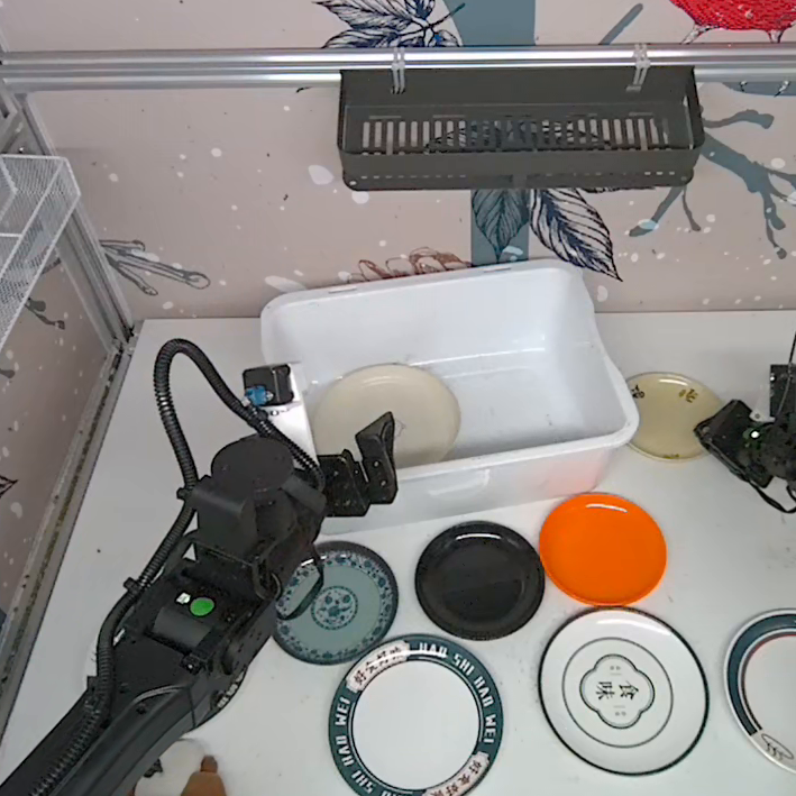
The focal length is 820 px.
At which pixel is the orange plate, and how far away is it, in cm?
(600, 547), 99.0 cm
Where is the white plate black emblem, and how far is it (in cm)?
(622, 691), 87.1 cm
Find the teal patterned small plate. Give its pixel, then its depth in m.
(355, 622), 0.933 m
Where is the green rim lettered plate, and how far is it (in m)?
(419, 724), 0.850 m
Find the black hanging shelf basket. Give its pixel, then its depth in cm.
(399, 133), 96.7 cm
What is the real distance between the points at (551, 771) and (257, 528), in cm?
44.5
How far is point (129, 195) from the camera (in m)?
1.117
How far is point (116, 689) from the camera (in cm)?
50.3
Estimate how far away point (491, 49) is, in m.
0.963
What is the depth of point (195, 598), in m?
0.566
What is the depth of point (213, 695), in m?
0.552
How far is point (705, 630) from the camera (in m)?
0.911
